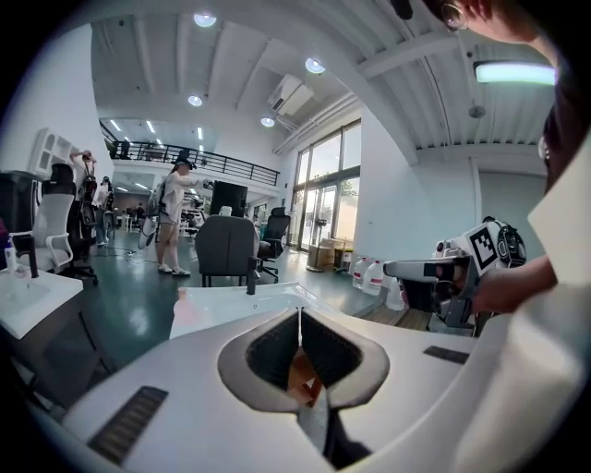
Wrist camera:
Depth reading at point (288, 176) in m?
5.92m
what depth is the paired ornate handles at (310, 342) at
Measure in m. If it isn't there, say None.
None
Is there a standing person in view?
Yes
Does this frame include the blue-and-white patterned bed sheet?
No
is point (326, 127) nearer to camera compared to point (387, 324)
No
